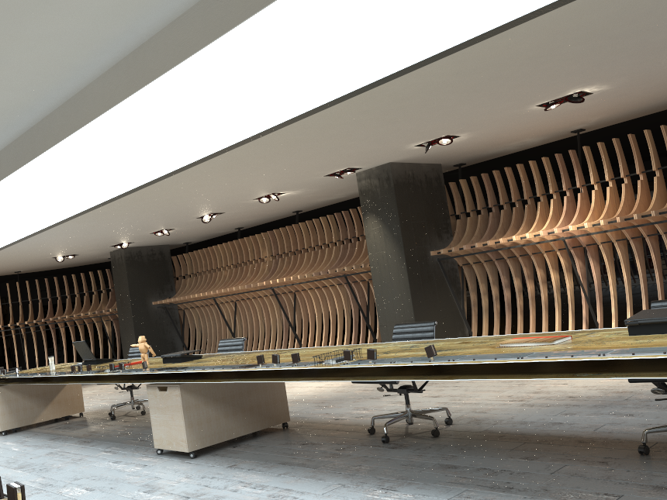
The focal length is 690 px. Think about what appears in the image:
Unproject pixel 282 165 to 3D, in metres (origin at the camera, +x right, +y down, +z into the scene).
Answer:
(-0.60, -1.00, 8.15)

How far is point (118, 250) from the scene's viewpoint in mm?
14551

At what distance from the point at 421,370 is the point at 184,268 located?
11.7 m

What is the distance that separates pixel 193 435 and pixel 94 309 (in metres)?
11.1

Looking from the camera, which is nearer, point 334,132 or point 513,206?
point 334,132

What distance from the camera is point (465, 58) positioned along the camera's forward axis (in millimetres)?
5135

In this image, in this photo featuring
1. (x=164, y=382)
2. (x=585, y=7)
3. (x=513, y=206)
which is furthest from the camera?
(x=513, y=206)

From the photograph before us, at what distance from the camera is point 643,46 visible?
553cm

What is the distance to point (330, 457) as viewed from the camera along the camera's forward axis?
509 centimetres

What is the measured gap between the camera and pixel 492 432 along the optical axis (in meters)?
5.17

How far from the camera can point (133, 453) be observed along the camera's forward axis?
20.8 ft

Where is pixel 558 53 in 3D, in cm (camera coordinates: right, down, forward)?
(174, -152, 537)

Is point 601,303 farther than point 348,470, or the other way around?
point 601,303

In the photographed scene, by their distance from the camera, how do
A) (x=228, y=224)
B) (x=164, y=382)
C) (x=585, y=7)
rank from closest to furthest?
(x=585, y=7), (x=164, y=382), (x=228, y=224)

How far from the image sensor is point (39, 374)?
7.98 metres

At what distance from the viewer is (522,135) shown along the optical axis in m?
8.58

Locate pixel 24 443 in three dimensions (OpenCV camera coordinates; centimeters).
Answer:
(-359, 224, 788)

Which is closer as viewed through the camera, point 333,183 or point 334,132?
point 334,132

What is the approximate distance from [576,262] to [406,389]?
410 cm

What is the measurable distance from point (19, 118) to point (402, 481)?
11.9 feet

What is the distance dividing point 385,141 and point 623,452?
4.41m

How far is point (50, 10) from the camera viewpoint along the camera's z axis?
332 centimetres

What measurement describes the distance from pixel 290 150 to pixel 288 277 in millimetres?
4527
